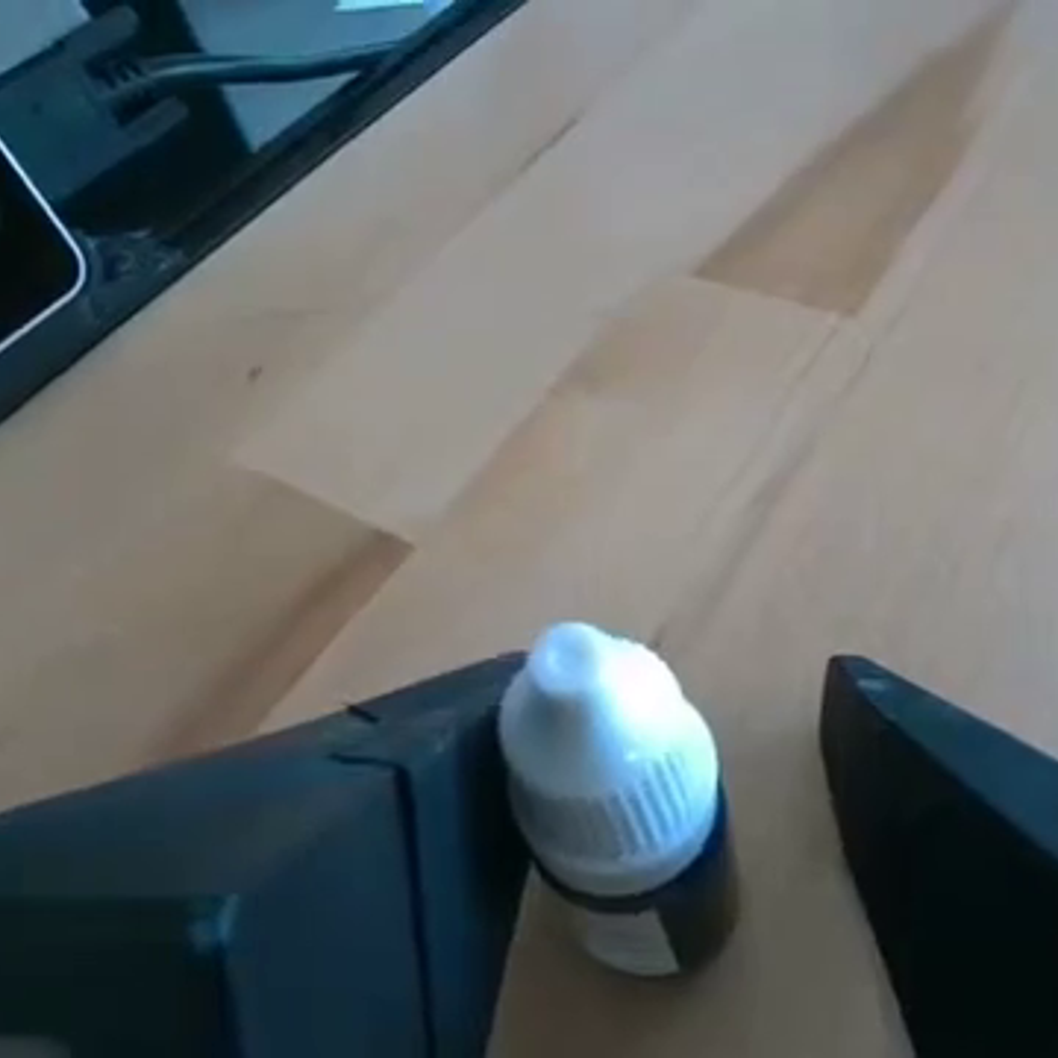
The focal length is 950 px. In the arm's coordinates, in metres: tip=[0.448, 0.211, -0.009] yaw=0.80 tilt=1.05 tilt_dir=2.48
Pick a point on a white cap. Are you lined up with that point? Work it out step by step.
White cap: at (609, 753)
Spot straight below the gripper: (699, 693)
Gap right in the picture ≈ -0.006 m
Gap up in the picture ≈ -0.020 m
Picture right, in the arm's axes = (cos(yaw), sin(yaw)) = (cos(0.80), sin(0.80)) = (0.697, 0.717)
Picture up, in the arm's axes = (-sin(yaw), cos(yaw)) = (-0.717, 0.697)
Move = gap right * picture right + gap up * picture up = -0.006 * (0.697, 0.717) + (-0.020) * (-0.717, 0.697) = (0.010, -0.018) m
Goal = tip + move = (0.448, 0.211) + (0.010, -0.018) = (0.458, 0.193) m
Length of the move = sqrt(0.010^2 + (-0.018)^2) = 0.021 m
Lined up (within 0.02 m)? 0.021 >= 0.02, so no
